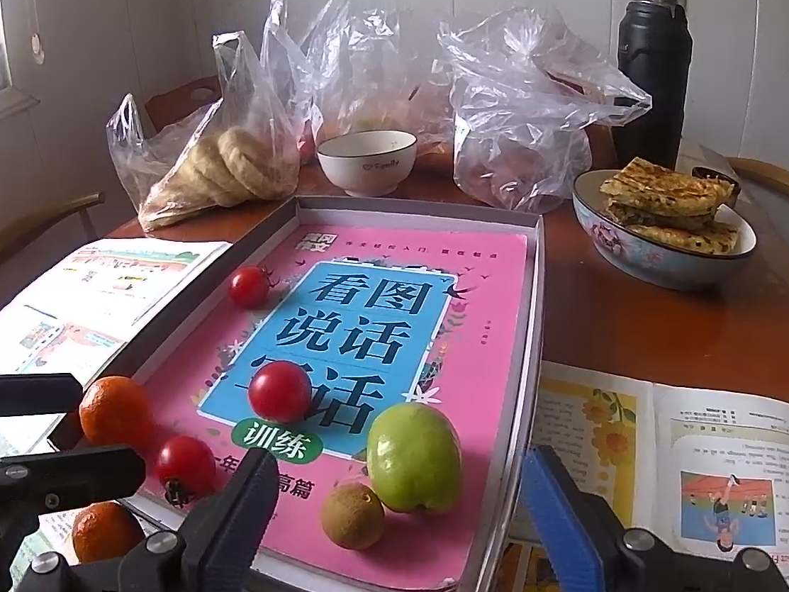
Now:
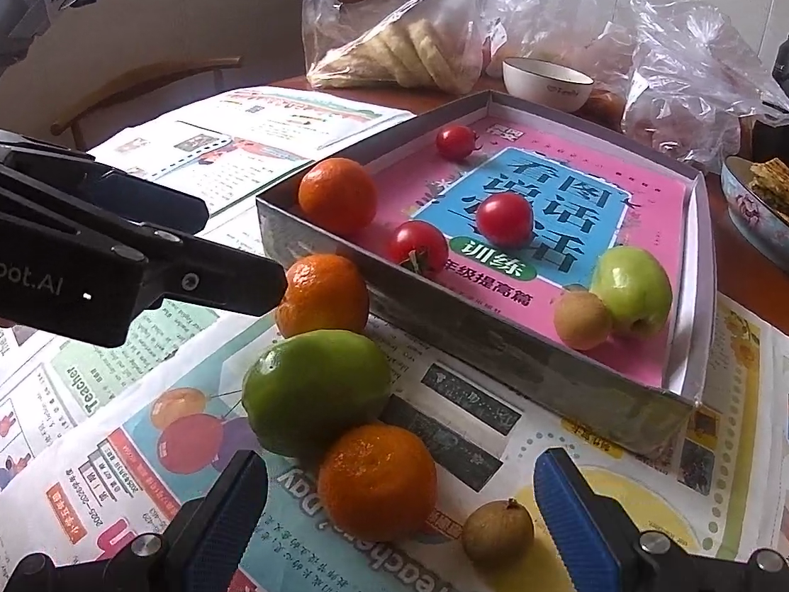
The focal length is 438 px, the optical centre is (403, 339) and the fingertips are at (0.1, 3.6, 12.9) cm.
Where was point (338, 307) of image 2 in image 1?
[111, 554]
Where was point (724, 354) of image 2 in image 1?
[582, 461]
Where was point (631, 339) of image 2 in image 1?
[426, 514]
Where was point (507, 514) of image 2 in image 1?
out of view
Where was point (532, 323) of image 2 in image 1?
[297, 536]
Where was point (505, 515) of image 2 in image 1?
out of view
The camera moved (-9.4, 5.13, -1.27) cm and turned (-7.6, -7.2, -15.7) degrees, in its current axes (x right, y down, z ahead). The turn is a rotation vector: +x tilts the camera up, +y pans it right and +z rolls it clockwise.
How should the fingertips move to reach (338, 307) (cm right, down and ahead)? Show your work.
Same point in image 1: (111, 554)
Lens distortion: too large to triangulate
Estimated depth ≈ 16.8 cm
Right of the camera = (x − centre x) × depth ÷ focal length = (338 − 403) × 16.8 ÷ 438 = -2.5 cm
Down from the camera = (y − centre y) × depth ÷ focal length = (307 − 339) × 16.8 ÷ 438 = -1.2 cm
Offset = (right, down, depth) − fingertips = (-2.5, -1.2, 16.8) − (0.1, 3.6, 12.9) = (-2.6, -4.8, 3.9) cm
Is that point where the fingertips would close? no
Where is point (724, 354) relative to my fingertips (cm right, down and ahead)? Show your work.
Same point in image 1: (582, 461)
Lens distortion: too large to triangulate
Estimated depth ≈ 21.0 cm
Right of the camera ≈ 19.2 cm
Down from the camera ≈ 0.9 cm
Offset = (right, down, depth) − fingertips = (19.2, 0.9, 21.0) − (0.1, 3.6, 12.9) = (19.1, -2.7, 8.1) cm
Is that point where the fingertips would close? no
